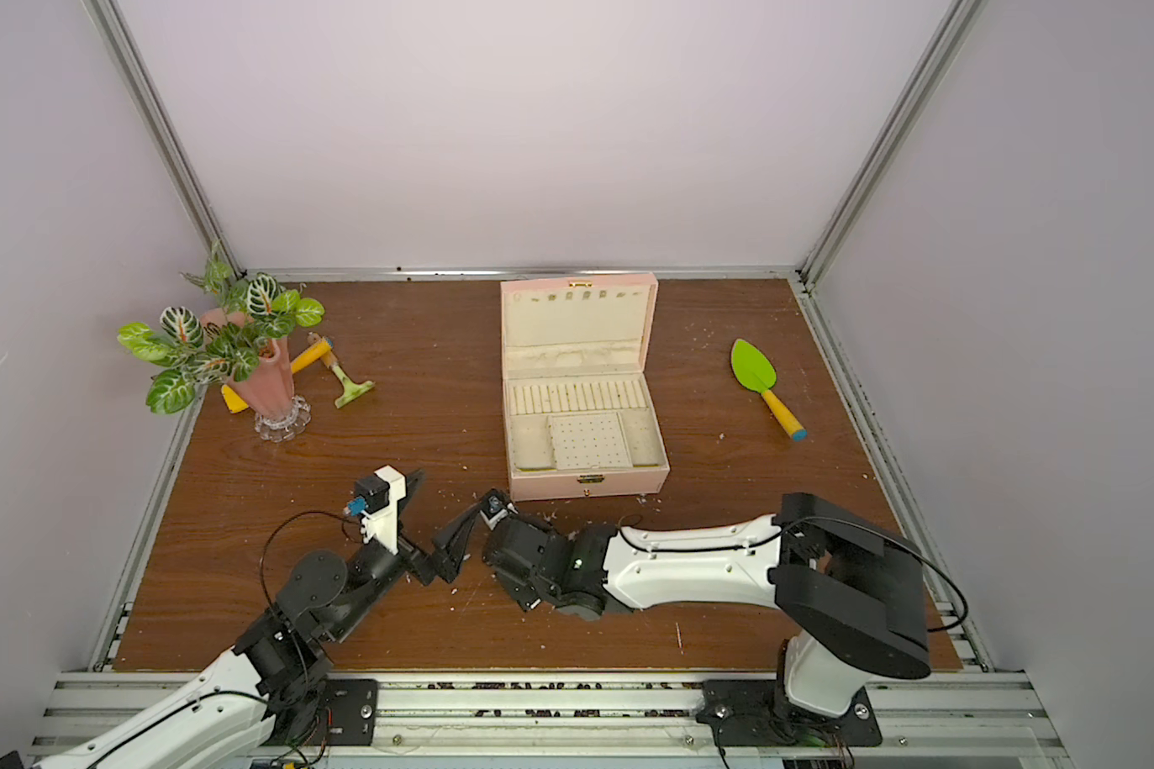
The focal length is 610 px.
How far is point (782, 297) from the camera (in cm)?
120.7
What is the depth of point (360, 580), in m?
0.665
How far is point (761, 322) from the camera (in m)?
1.166
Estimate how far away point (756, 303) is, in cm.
119.1
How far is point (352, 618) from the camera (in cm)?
65.3
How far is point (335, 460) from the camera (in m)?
0.983
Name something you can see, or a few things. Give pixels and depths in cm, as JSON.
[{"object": "potted plant pink vase", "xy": [240, 341], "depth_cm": 87.4}, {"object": "green toy trowel yellow handle", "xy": [751, 367], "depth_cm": 109.1}, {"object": "yellow green toy rake", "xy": [351, 390], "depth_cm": 105.3}]
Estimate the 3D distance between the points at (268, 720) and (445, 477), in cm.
41.2
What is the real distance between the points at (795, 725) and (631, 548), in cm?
29.0
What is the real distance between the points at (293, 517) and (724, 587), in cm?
39.1
